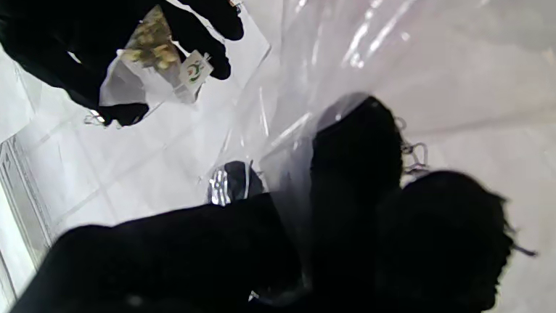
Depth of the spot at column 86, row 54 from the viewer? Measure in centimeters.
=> about 22.2 cm
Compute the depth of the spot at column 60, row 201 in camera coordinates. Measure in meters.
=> about 0.536 m
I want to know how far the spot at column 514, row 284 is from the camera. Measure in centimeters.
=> about 42.5 cm
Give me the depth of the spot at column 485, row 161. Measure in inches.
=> about 17.2 in
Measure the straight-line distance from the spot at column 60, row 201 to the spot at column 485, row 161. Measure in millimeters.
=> about 536 mm
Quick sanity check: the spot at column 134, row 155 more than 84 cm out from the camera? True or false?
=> false
